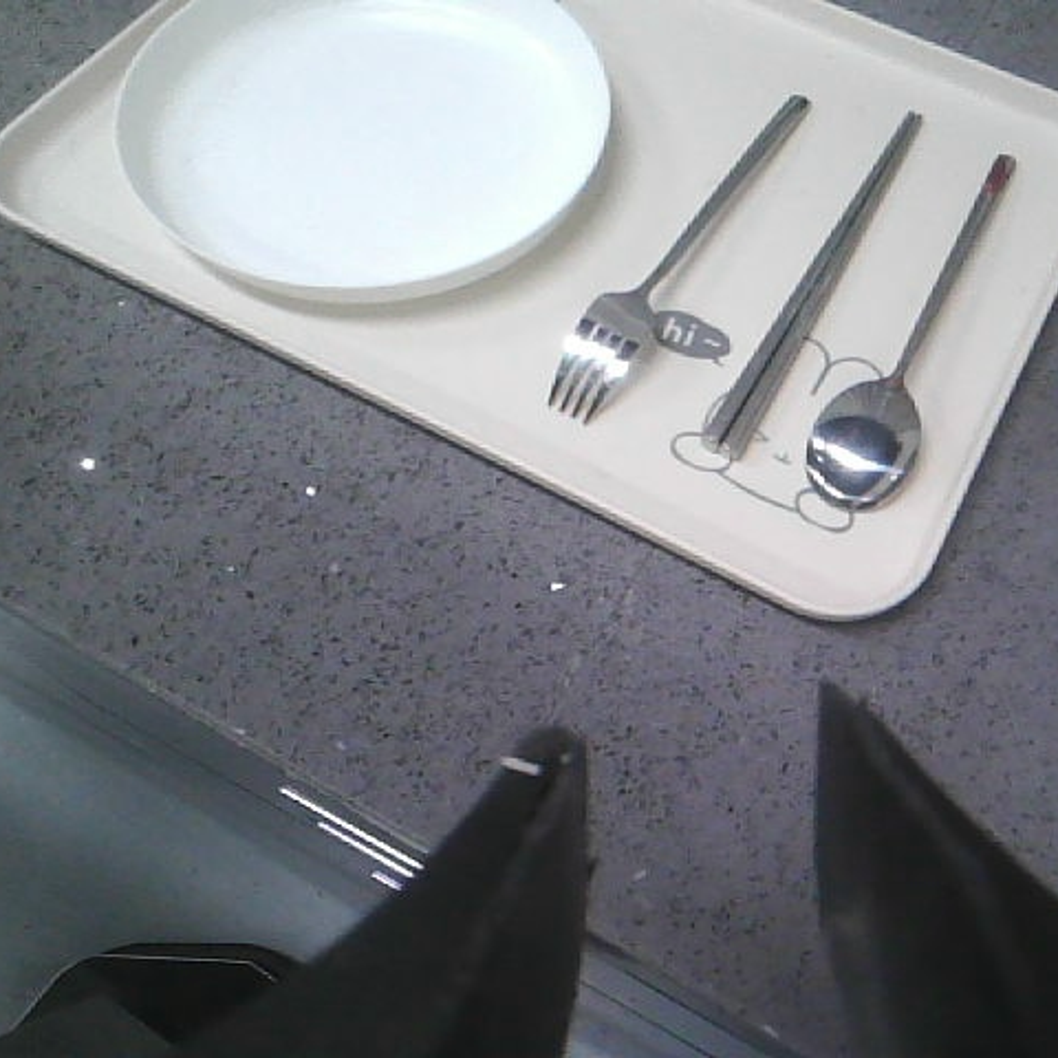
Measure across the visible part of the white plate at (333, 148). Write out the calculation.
Actual size: about 17.6 cm
Opposite edges: (120, 150), (600, 150)
Size in the image = 600 - 120 = 480 px
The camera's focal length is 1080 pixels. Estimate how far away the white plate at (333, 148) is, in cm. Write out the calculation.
Depth = focal length * actual size / size in the image = 1080 * 17.6 / 480 = 39.6 cm
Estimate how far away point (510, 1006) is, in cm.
7.6
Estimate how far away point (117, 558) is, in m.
0.34
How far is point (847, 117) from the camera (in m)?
0.46
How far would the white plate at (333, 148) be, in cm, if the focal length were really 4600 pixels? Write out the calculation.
Depth = focal length * actual size / size in the image = 4600 * 17.6 / 480 = 168.7 cm
